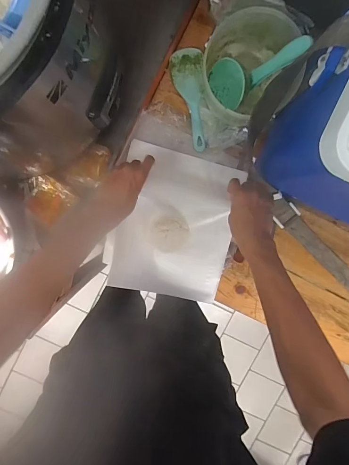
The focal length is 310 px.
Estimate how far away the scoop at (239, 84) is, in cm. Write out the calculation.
Edge pixels: (222, 106), (306, 35)
Real span ≈ 19.5 cm
Apparent span = √((306 − 222)² + (106 − 35)²) = 110 px
Distance from the camera = focal length × real span ÷ apparent span = 310 × 19.5 ÷ 110 = 55.0 cm
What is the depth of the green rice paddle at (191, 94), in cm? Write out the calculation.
Edge pixels: (192, 47), (195, 151)
Real span ≈ 20.8 cm
Apparent span = √((195 − 192)² + (151 − 47)²) = 104 px
Distance from the camera = focal length × real span ÷ apparent span = 310 × 20.8 ÷ 104 = 62.0 cm
